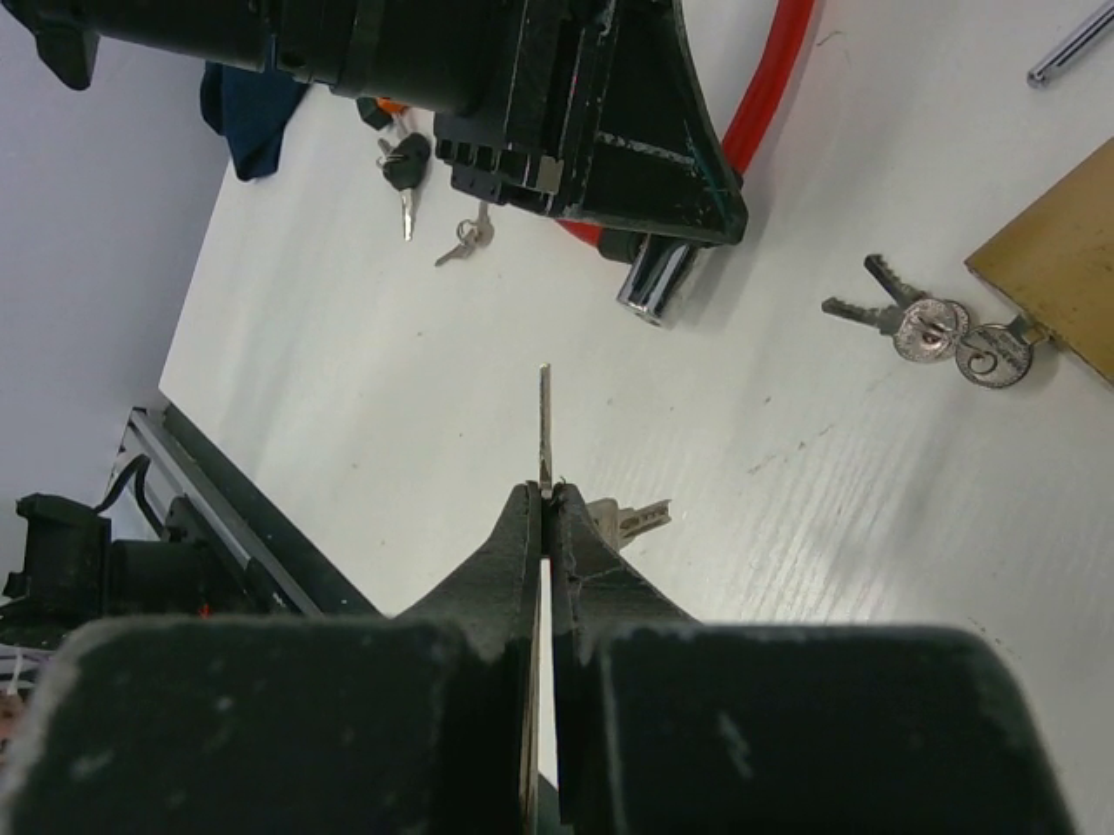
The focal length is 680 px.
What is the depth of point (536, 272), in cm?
33.1
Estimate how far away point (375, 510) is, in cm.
38.8
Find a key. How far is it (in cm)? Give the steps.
Pixel: (996, 352)
Edge pixels: (978, 385), (1011, 322)
Size in pixels = √((1011 - 978)² + (385 - 322)²) = 71 px
Physical size ≈ 1.9 cm
Depth = focal length · physical size / size in pixels = 680 · 1.9 / 71 = 18.2 cm
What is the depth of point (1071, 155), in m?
0.19
